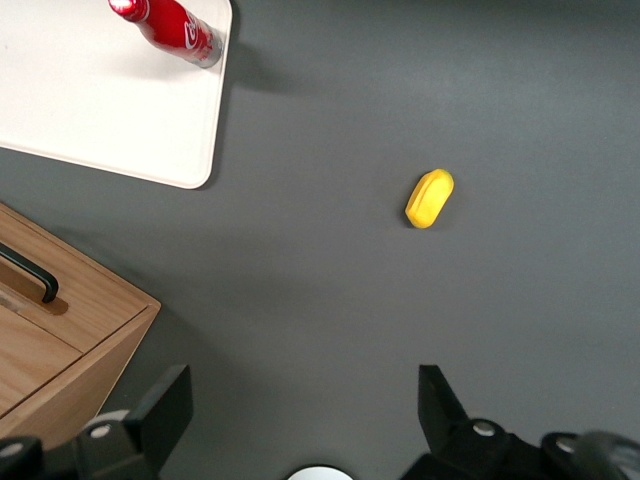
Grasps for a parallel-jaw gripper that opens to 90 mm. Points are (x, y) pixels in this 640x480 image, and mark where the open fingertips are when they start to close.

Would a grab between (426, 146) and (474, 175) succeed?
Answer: No

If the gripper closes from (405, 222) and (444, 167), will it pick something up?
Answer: Yes

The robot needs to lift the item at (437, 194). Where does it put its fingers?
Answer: [[407, 224], [445, 168]]

